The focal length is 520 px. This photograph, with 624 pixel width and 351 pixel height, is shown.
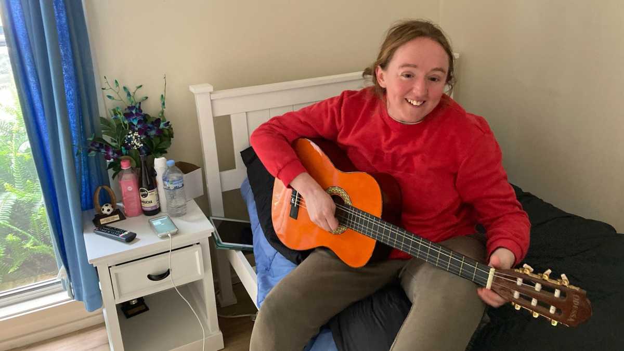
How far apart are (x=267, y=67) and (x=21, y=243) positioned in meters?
1.20

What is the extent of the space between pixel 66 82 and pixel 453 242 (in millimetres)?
1331

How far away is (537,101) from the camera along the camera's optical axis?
7.05ft

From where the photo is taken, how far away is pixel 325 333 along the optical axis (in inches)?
53.6

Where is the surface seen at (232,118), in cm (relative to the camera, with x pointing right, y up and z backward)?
(-31, 22, -204)

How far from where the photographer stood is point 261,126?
5.57 ft

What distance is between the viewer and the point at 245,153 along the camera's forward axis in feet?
6.66

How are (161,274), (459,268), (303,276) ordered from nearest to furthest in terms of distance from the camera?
(459,268)
(303,276)
(161,274)

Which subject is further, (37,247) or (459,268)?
(37,247)

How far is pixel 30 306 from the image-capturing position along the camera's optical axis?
2.04 metres

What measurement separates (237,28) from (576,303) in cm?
156

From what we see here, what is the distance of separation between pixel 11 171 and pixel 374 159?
139 cm

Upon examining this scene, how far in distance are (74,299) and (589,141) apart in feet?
6.67

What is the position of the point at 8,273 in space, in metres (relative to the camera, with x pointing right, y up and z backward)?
(-1.20, -0.39, -2.06)

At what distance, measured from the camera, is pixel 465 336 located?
1.17 m

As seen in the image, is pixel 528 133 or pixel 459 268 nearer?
pixel 459 268

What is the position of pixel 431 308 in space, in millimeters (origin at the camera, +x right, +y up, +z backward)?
(274, -306, -1195)

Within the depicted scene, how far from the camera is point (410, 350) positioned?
1132 mm

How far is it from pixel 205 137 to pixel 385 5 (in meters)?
1.02

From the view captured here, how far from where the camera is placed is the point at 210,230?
177cm

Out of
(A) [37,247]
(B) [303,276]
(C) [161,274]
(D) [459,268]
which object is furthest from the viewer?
(A) [37,247]

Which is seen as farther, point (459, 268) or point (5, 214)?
point (5, 214)

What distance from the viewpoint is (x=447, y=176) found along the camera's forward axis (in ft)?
4.66
